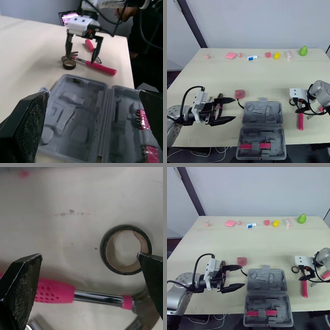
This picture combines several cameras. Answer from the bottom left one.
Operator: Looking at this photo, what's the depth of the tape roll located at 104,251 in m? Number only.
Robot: 0.112
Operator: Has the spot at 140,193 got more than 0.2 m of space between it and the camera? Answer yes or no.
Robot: No.
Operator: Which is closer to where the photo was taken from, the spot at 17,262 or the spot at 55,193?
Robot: spot at 17,262
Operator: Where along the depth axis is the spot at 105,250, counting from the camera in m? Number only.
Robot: 0.112
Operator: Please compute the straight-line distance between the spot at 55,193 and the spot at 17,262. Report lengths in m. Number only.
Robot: 0.066
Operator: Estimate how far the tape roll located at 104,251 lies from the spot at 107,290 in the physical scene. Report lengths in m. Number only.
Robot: 0.036
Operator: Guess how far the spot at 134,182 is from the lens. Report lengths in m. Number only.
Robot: 0.106
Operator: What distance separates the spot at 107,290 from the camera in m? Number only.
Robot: 0.121
